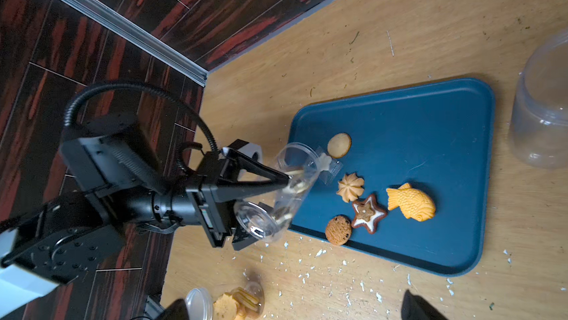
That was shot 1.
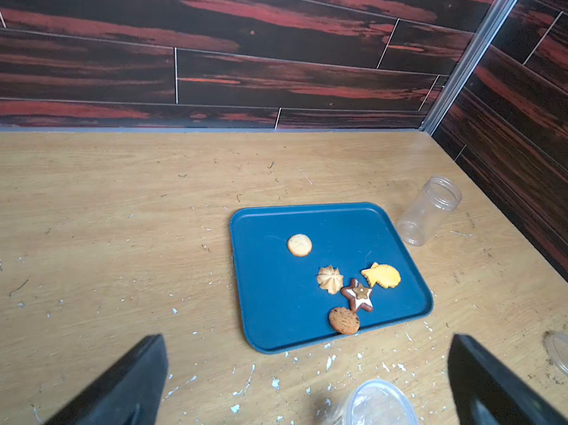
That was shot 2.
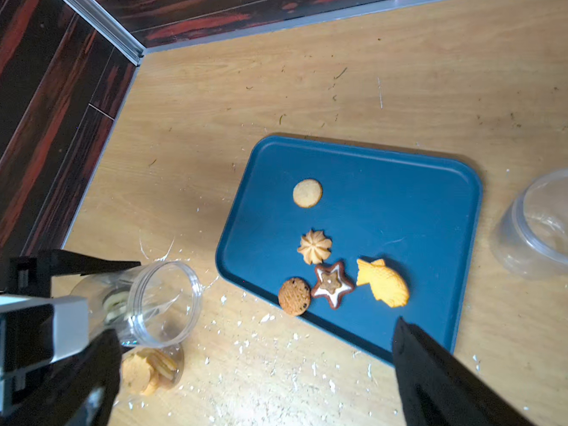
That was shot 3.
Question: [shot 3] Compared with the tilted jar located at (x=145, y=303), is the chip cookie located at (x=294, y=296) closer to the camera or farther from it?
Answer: farther

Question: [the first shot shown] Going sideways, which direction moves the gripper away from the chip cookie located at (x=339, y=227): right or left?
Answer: left

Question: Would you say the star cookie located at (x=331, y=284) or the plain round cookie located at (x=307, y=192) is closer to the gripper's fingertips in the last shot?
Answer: the star cookie

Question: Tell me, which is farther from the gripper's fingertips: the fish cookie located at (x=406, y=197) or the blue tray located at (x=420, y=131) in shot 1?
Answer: the blue tray

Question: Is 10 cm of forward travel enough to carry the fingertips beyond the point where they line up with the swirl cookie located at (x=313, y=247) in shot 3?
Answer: no

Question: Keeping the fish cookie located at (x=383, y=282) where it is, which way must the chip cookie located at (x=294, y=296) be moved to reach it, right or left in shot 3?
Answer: right

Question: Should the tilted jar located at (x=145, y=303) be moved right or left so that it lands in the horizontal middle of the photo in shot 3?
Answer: right

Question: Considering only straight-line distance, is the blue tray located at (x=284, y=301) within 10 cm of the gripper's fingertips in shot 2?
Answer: no

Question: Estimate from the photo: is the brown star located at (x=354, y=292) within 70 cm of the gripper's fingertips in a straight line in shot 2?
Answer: yes

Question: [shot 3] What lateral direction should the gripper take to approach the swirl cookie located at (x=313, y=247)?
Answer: right

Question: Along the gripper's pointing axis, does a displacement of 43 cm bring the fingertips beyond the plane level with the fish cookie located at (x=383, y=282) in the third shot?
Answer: yes

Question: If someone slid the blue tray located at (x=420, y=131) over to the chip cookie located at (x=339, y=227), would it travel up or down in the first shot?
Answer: down

